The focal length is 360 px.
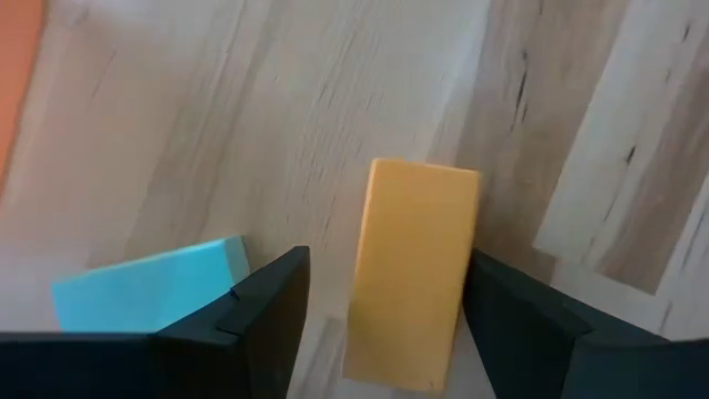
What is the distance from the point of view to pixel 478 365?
120mm

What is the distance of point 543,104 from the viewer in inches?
4.59

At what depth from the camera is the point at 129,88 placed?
0.409 ft

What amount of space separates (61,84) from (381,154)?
116 millimetres

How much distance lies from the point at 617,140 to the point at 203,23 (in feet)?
0.471

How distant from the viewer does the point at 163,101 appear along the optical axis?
12.4cm

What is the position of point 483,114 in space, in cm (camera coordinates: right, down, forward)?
(4.2, -2.9, 11.8)

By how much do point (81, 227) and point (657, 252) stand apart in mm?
197

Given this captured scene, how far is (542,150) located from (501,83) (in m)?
0.026

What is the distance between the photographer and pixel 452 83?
0.387ft

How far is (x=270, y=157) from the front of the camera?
0.402 feet

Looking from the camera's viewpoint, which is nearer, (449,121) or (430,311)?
(430,311)

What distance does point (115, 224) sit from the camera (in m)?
0.127

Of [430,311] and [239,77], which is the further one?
[239,77]

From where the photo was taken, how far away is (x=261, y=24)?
12.1 centimetres

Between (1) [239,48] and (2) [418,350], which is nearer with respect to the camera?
(2) [418,350]

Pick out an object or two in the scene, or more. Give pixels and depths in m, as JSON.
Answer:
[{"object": "orange block", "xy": [410, 272], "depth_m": 0.093}, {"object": "teal block", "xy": [155, 285], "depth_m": 0.113}]

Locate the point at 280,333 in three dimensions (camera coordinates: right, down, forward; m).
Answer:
(-0.017, 0.028, 0.078)
